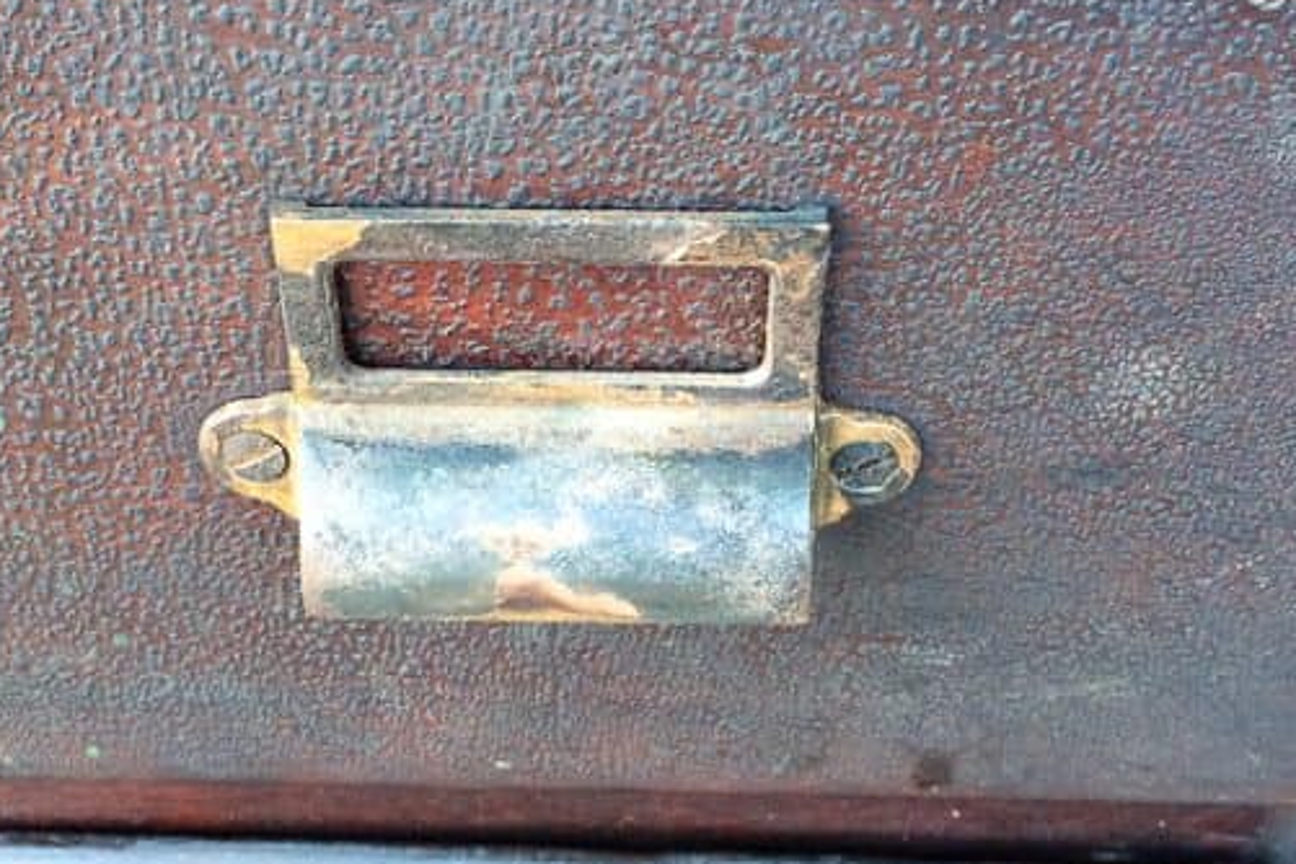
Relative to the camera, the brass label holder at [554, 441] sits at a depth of 9 inches.
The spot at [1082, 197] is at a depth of 8 inches.
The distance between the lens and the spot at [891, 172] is 8 inches.
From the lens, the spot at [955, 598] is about 10 inches away.
